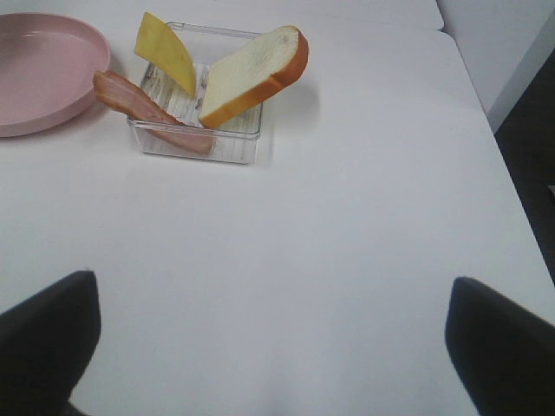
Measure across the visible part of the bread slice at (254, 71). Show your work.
Actual span ~ 13.1 cm
Edge pixels: (202, 104), (306, 40)
Span in the image = sqrt((306 - 202)**2 + (104 - 40)**2) = 122 px
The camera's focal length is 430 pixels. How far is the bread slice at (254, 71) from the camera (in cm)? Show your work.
Distance = focal length * actual span / span in the image = 430 * 13.1 / 122 = 46.2 cm
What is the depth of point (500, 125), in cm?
55.5
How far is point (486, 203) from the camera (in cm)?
45.2
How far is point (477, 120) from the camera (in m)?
0.534
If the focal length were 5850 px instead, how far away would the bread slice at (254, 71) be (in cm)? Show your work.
Distance = focal length * actual span / span in the image = 5850 * 13.1 / 122 = 628.2 cm
